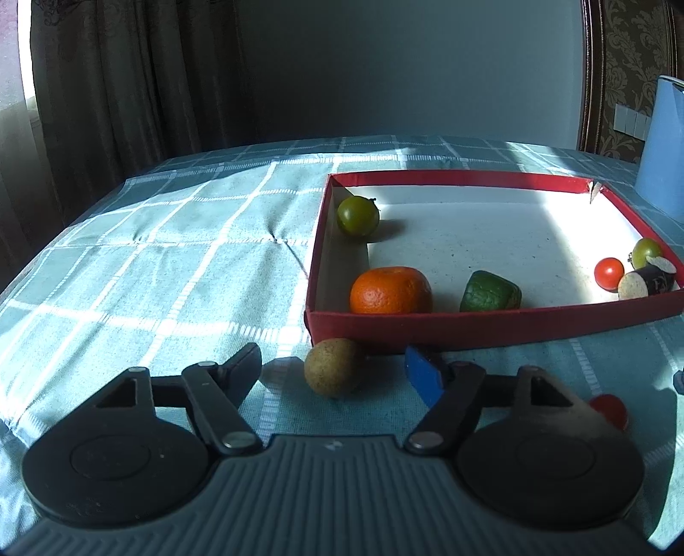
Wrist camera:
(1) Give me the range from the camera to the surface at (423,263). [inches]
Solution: 8.9 in
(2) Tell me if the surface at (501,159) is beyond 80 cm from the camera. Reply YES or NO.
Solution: NO
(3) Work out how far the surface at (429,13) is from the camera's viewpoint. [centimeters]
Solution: 76.1 cm
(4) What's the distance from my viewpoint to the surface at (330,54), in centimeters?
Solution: 94.8 cm
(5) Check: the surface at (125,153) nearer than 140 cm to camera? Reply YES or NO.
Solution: YES
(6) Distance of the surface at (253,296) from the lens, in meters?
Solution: 0.208 m
